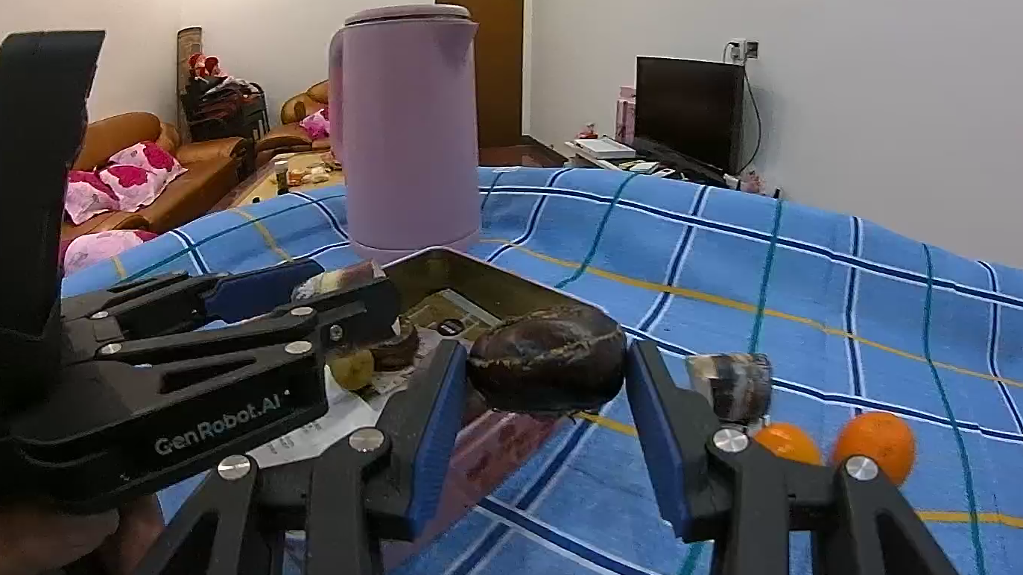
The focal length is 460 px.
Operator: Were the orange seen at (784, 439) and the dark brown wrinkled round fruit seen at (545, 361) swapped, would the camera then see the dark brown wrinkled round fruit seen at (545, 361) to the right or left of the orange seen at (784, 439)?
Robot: Right
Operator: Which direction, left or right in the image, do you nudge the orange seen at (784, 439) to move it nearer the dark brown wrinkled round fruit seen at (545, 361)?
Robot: Left
